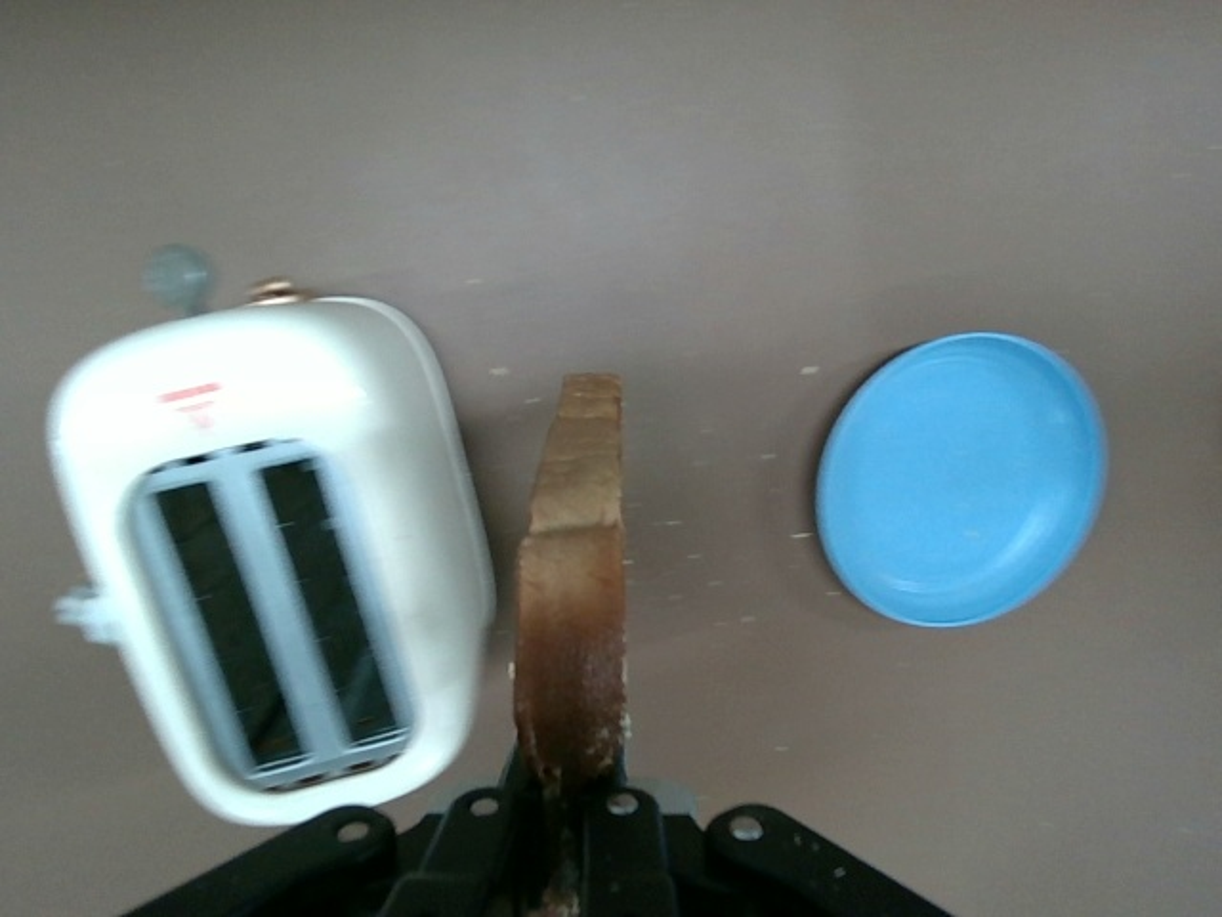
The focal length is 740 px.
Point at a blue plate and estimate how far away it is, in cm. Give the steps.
Location: (965, 459)
Edge pixels: (892, 617), (1030, 341)
Size in pixels = √((1030 - 892)² + (617 - 341)²) = 309 px
True size ≈ 20.1 cm
Depth = focal length · true size / size in pixels = 740 · 20.1 / 309 = 48.1 cm
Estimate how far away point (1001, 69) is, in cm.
45.0
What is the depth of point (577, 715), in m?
0.121
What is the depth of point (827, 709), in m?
0.534
